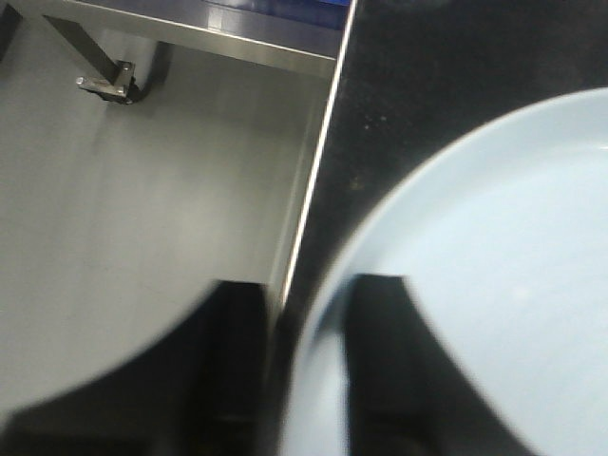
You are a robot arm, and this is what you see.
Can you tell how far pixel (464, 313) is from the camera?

143 millimeters

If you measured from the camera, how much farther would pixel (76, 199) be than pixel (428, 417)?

901 millimeters

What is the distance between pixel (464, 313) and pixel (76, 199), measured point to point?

967 millimeters

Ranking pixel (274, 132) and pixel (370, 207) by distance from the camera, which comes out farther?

Pixel (274, 132)

